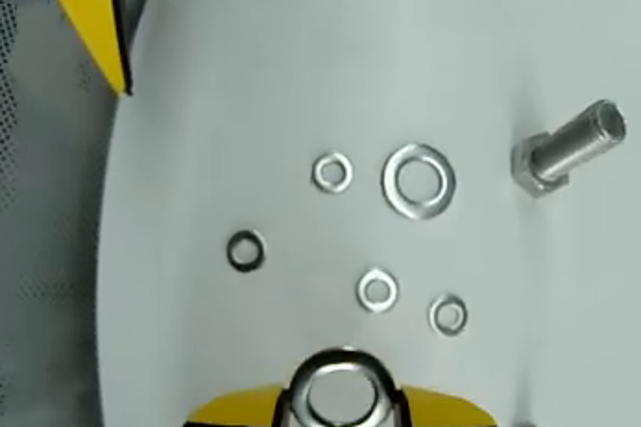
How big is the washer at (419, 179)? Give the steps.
Physical span ≈ 3.7 cm
Endpoints: (419, 145), (419, 219)
Span in pixels = 219 − 145 = 74 px
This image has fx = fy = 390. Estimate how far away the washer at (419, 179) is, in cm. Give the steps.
Depth = focal length × physical span / span in pixels = 390 × 3.7 / 74 = 19.5 cm
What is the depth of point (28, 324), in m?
0.163
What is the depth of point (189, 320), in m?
0.176
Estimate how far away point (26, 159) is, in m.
0.159
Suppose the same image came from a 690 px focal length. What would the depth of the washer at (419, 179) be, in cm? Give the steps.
Depth = focal length × physical span / span in pixels = 690 × 3.7 / 74 = 34.5 cm
